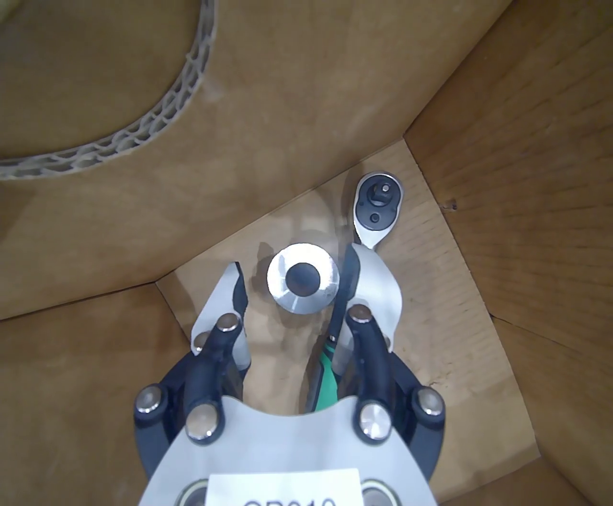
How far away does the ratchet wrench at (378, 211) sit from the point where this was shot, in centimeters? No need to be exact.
15 centimeters.
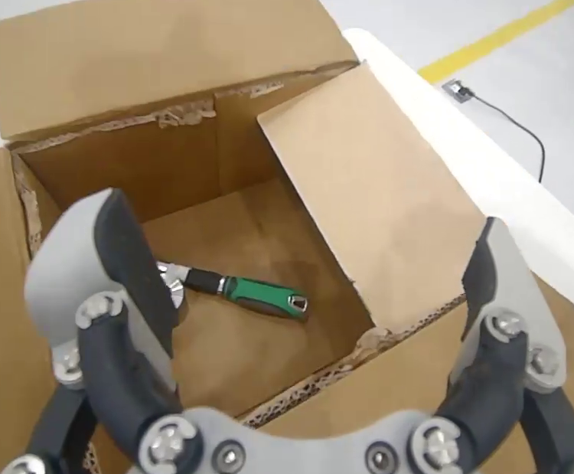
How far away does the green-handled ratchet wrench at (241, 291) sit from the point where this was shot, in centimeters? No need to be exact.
37 centimeters.
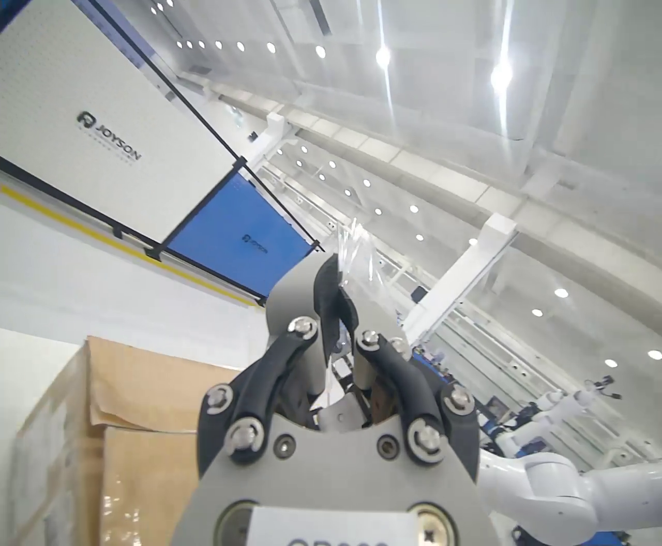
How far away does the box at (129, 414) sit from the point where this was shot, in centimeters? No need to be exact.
20 centimeters.
